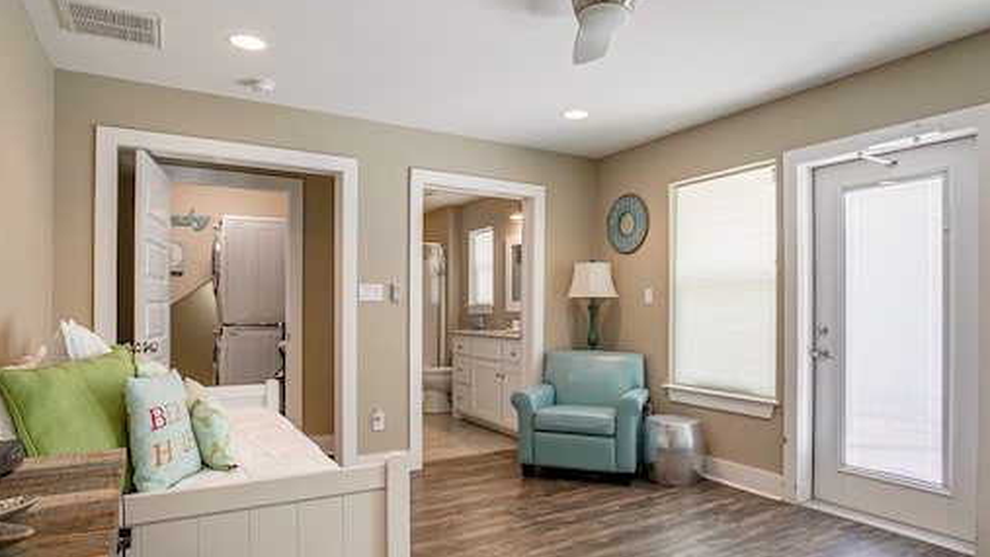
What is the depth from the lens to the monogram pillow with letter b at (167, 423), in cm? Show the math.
Opposite edges: (144, 375), (167, 489)
Real size across the view ≈ 35.5 cm
Size in pixels = √((167 - 144)² + (489 - 375)²) = 116 px
Focal length ≈ 590 px
Depth = focal length · real size / size in pixels = 590 · 35.5 / 116 = 180.6 cm
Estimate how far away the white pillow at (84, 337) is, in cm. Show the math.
Opposite edges: (63, 345), (110, 345)
Real size across the view ≈ 16.1 cm
Size in pixels = 110 - 63 = 47 px
Depth = focal length · real size / size in pixels = 590 · 16.1 / 47 = 202.1 cm
